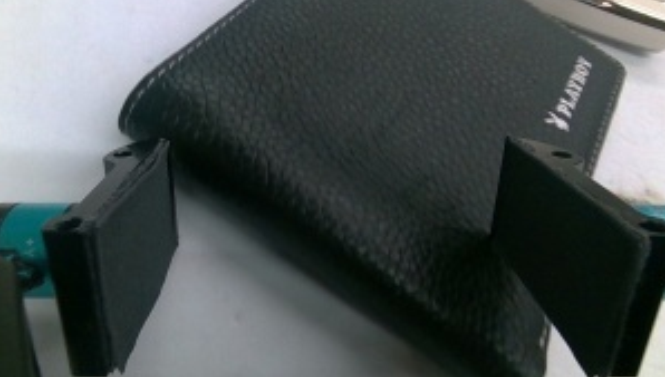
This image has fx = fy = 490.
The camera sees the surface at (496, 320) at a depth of 100 millimeters.
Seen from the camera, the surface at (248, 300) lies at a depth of 103 millimeters.
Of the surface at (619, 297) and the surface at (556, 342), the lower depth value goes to the surface at (619, 297).
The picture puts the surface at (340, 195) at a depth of 101 millimeters.
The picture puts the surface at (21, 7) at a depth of 116 millimeters.
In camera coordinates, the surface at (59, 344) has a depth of 83 millimeters.
